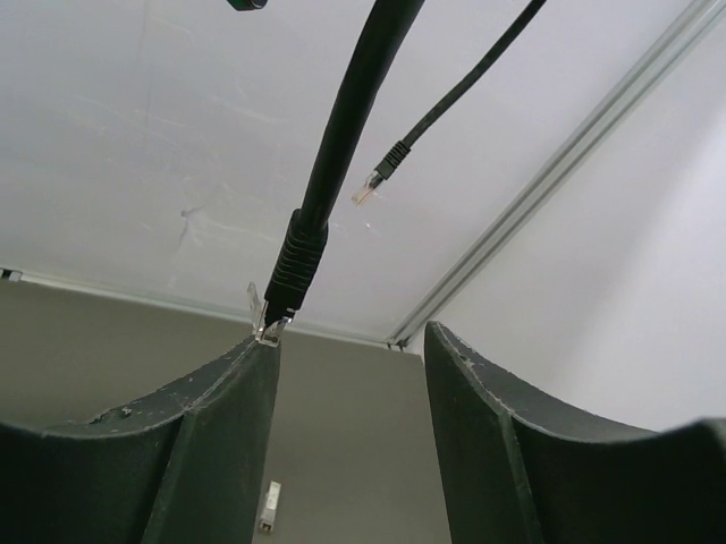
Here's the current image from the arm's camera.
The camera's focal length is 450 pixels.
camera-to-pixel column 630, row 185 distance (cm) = 60.6
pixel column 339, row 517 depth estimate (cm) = 54.5
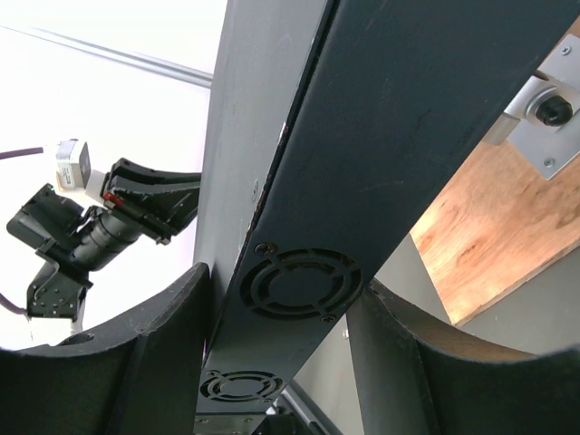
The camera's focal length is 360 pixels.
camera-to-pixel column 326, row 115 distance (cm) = 6.9
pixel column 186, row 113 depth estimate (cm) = 94.3
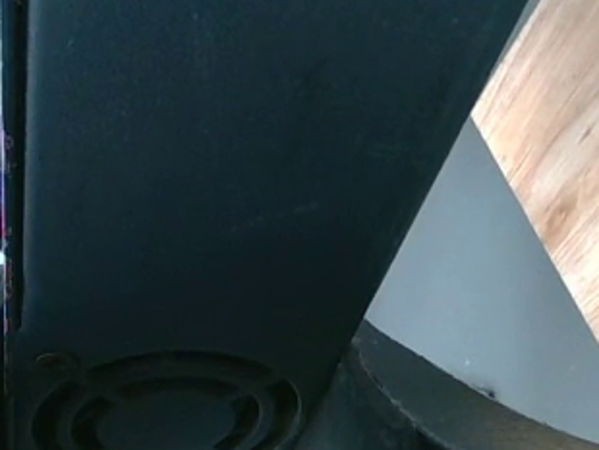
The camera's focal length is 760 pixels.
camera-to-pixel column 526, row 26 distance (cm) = 49.1
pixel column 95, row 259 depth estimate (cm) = 7.6
